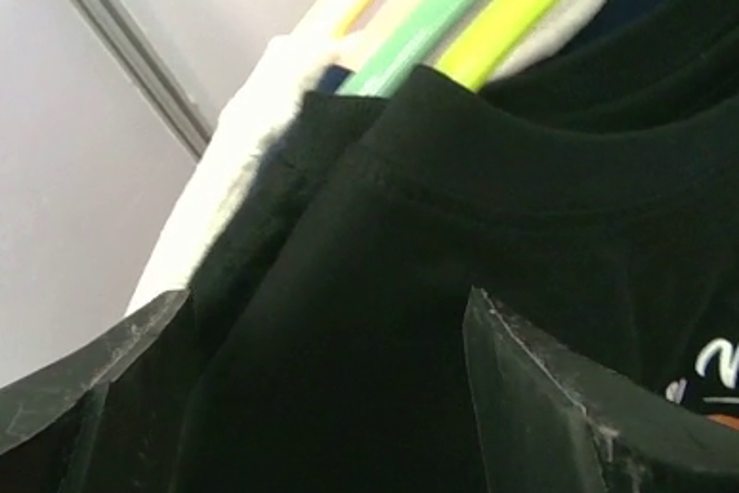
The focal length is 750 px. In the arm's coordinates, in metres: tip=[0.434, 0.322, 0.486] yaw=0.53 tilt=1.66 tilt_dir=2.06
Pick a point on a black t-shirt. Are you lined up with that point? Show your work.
Black t-shirt: at (707, 237)
Spot straight below the gripper: (328, 308)
Gap right in the picture ≈ 0.082 m
Gap up in the picture ≈ 0.041 m
Picture right, in the arm's axes = (cos(yaw), sin(yaw)) = (cos(0.53), sin(0.53)) = (0.863, 0.506)
Picture up, in the arm's axes = (-sin(yaw), cos(yaw)) = (-0.506, 0.863)
Move = gap right × picture right + gap up × picture up = 0.082 × (0.863, 0.506) + 0.041 × (-0.506, 0.863) = (0.050, 0.077) m
New position = tip + move = (0.434, 0.322) + (0.050, 0.077) = (0.484, 0.399) m
Length of the move = √(0.050² + 0.077²) = 0.092 m
Lined up (within 0.02 m)? 0.092 ≥ 0.02, so no
